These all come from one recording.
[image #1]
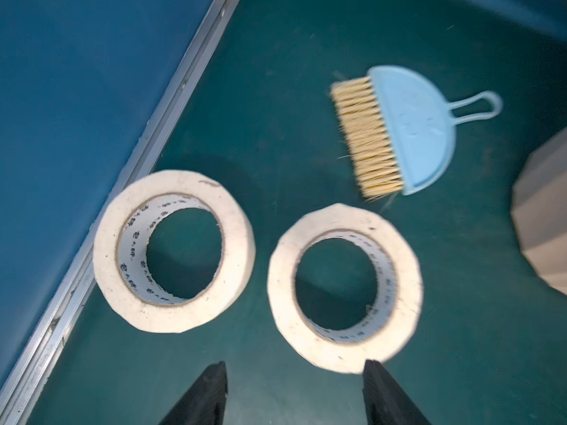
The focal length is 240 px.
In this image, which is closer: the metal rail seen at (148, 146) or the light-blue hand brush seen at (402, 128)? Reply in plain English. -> Of the metal rail seen at (148, 146) and the light-blue hand brush seen at (402, 128), the one in front from the camera's view is the light-blue hand brush.
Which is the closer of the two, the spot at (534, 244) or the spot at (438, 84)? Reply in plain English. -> Weighing the spot at (534, 244) against the spot at (438, 84) for camera distance, the nearer is the spot at (534, 244).
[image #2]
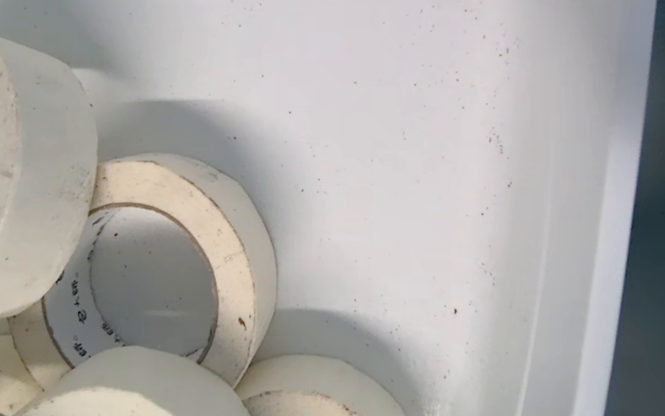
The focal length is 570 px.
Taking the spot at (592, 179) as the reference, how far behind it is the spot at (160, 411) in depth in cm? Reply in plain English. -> Measured from the camera, the spot at (160, 411) sits behind the spot at (592, 179) by 2.9 cm.
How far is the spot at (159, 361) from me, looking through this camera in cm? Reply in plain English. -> Seen from the camera, the spot at (159, 361) lies at a depth of 23.9 cm.
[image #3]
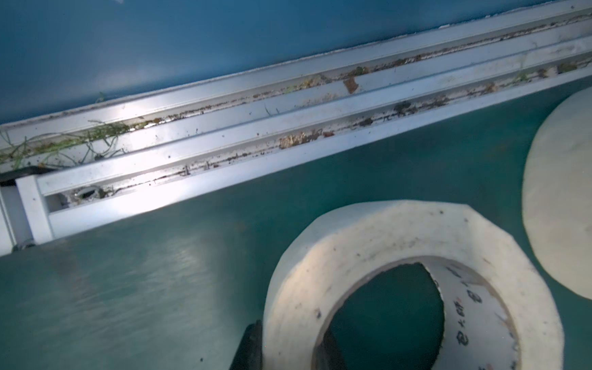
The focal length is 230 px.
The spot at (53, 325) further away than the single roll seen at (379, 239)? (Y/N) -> Y
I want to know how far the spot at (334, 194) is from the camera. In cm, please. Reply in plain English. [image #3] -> Along the camera's viewing axis, the spot at (334, 194) is 11.7 cm out.
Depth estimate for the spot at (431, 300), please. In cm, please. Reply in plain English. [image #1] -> From the lens, the spot at (431, 300) is about 20.2 cm away.
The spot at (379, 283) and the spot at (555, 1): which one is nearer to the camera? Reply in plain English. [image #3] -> Of the two, the spot at (379, 283) and the spot at (555, 1), the one nearest the camera is the spot at (379, 283).
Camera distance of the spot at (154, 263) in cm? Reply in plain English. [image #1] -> The camera is separated from the spot at (154, 263) by 22.0 cm.
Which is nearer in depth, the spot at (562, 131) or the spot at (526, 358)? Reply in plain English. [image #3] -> Of the spot at (562, 131) and the spot at (526, 358), the shallower in depth is the spot at (526, 358).
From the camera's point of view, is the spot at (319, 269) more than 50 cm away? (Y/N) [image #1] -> N
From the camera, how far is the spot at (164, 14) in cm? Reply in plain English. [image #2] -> From the lens, the spot at (164, 14) is about 26.9 cm away.
